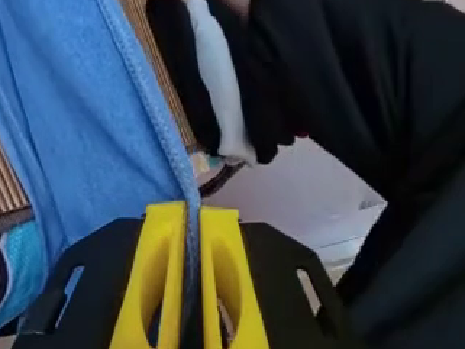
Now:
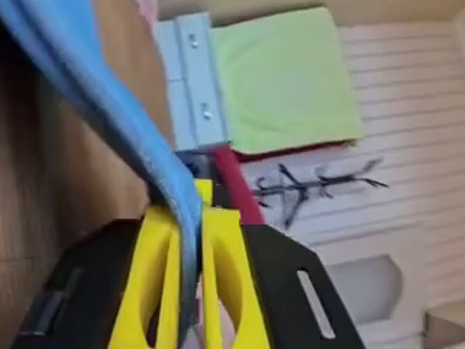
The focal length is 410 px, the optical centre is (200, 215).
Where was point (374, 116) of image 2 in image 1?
out of view
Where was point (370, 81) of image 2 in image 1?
out of view
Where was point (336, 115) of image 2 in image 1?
out of view
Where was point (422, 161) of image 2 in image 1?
out of view
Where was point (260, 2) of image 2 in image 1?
out of view
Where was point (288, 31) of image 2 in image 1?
out of view
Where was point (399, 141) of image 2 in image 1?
out of view
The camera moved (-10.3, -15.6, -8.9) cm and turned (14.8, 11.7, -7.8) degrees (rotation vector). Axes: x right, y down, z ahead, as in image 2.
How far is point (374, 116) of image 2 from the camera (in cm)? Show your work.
In image 1: out of view, so can't triangulate
Estimated depth ~ 291.3 cm
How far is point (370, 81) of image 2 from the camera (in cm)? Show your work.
In image 1: out of view, so can't triangulate
Estimated depth ~ 291.7 cm
